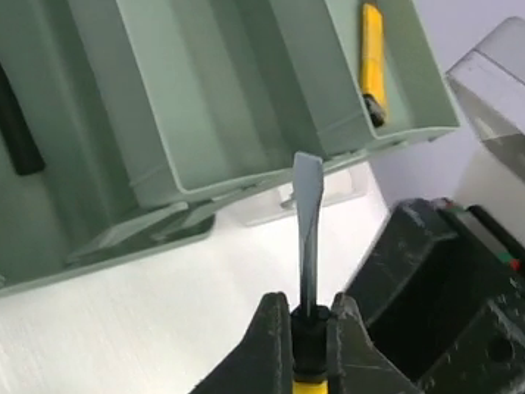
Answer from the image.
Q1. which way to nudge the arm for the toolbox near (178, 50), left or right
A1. Left.

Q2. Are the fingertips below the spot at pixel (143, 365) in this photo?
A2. No.

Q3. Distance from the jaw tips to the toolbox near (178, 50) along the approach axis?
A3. Roughly 29 centimeters.

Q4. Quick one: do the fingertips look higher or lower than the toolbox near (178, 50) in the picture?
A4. Lower.

